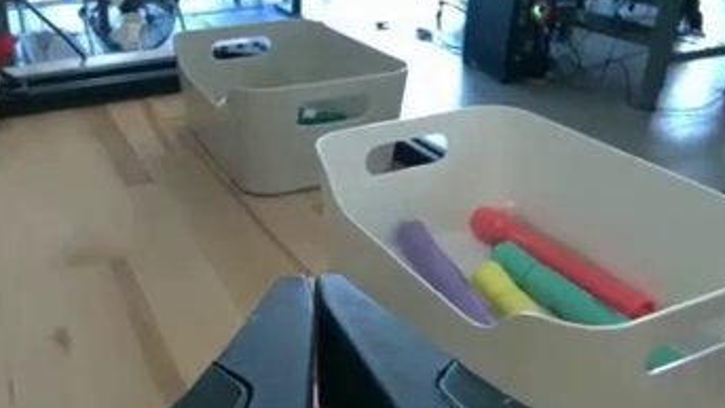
what depth is the spot at pixel (x=637, y=20) at
Report lengths in meters. Round it.
=> 3.5 meters
Check which of the spot at pixel (x=652, y=89) and the spot at pixel (x=719, y=237) is farther from the camera.
=> The spot at pixel (x=652, y=89)
If I'm looking through this camera, how far away is the spot at pixel (x=113, y=244) (meters)? Round it.
=> 0.4 meters
Estimate how far from the lens the spot at pixel (x=83, y=11) is. Report lengths in meters. Round it.
=> 3.4 meters
Range to the spot at pixel (x=723, y=43) (meters)? Round it.
=> 3.5 meters
